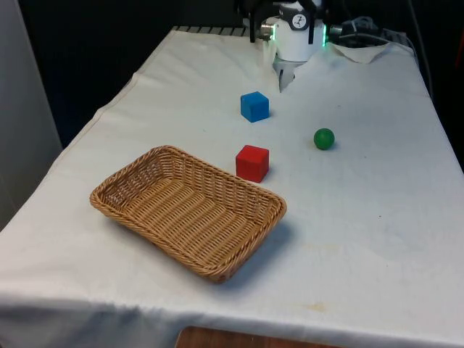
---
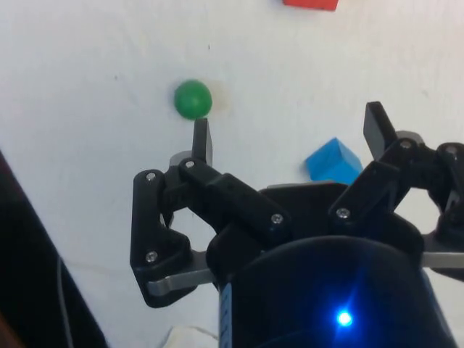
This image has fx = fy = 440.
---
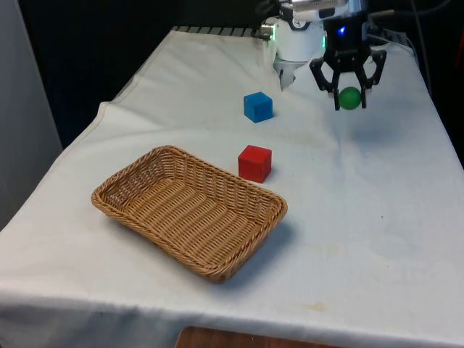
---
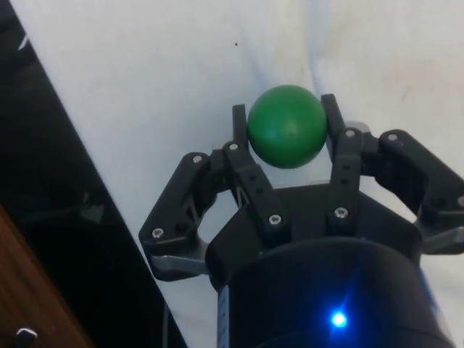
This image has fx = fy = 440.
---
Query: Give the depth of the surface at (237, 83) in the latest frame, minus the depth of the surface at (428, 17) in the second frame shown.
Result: -10.3 cm.
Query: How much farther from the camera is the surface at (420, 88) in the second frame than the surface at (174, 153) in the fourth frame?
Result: 9.9 cm.
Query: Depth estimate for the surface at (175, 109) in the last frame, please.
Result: 38.6 cm.
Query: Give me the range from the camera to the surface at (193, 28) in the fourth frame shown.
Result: 34.2 cm.
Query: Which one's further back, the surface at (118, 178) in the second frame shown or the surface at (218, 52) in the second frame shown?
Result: The surface at (118, 178) in the second frame shown.
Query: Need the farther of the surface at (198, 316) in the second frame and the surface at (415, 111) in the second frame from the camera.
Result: The surface at (198, 316) in the second frame.
